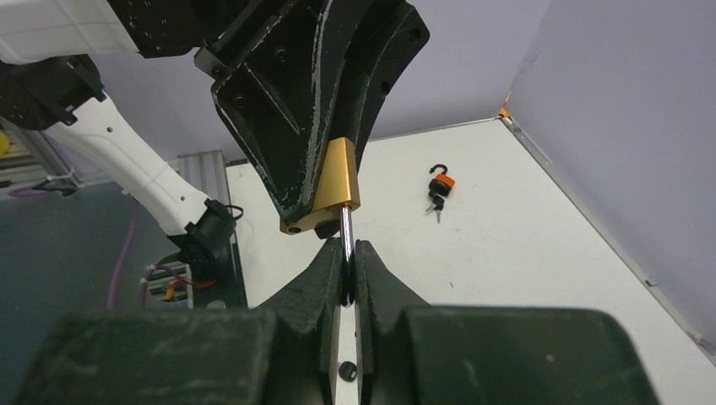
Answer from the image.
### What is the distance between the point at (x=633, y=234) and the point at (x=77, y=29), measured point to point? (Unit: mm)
Roughly 909 mm.

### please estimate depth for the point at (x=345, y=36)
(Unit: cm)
Roughly 15.7 cm.

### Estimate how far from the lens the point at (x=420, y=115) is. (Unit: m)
Roughly 0.928 m.

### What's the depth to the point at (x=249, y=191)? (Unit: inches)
Roughly 29.6 in.

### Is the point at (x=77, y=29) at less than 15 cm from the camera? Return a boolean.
False

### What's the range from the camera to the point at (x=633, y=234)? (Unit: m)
Roughly 0.720 m.

